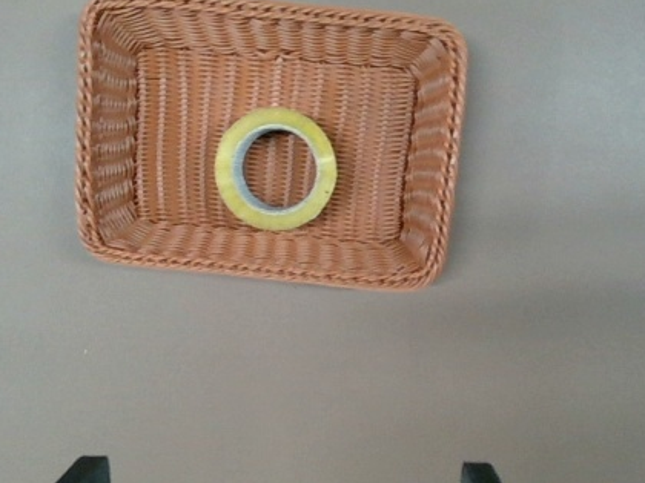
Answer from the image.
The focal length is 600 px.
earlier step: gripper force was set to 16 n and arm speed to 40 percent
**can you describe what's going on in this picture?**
a brown woven basket sits on a plain grey surface with a roll of yellowish tape lying flat inside it. two dark gripper tips poke in at the bottom edge, and the rest of the surface looks empty.

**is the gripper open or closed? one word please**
open

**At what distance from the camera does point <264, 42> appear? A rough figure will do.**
The camera is 57 centimeters from point <264, 42>.

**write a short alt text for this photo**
a roll of yellowish tape in a brown woven basket on a grey surface.

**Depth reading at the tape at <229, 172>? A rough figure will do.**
The camera is 57 centimeters from the tape at <229, 172>.

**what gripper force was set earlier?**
16 n

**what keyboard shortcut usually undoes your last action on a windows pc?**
ctrl + z

